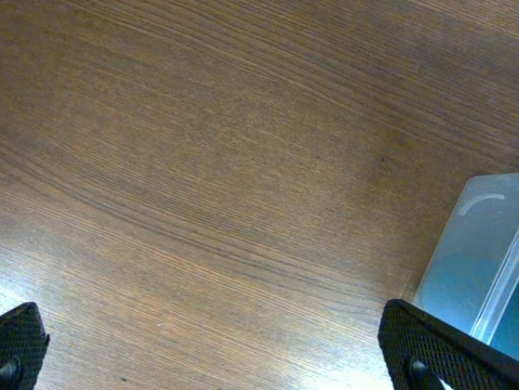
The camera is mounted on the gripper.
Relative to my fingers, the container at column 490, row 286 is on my right.
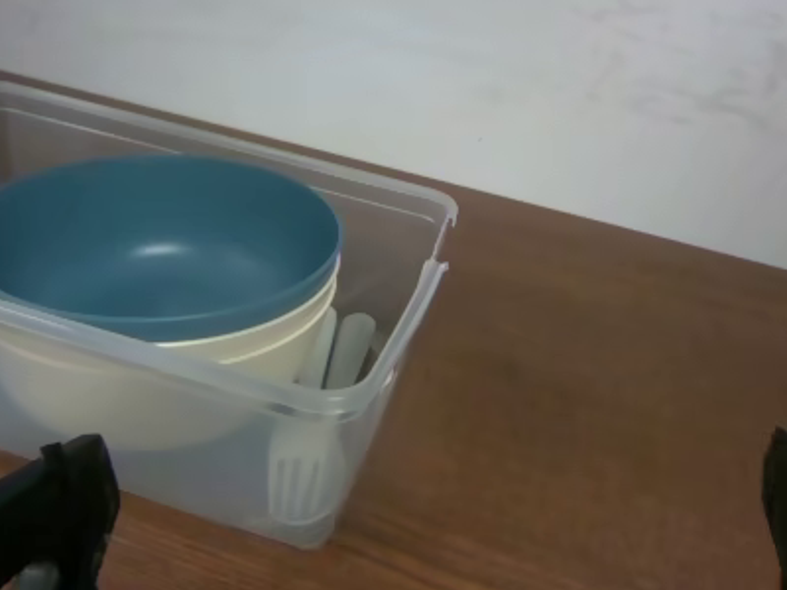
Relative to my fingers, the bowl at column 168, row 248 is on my left.
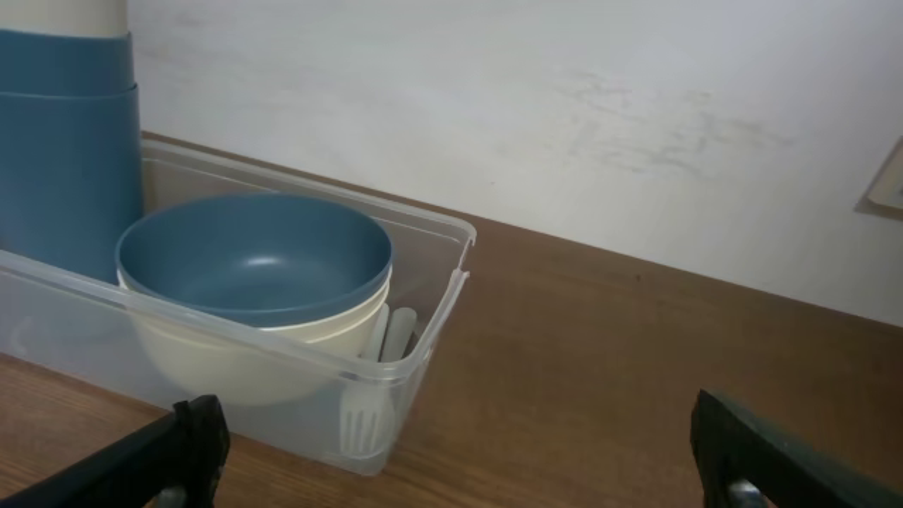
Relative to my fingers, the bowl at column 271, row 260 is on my left.
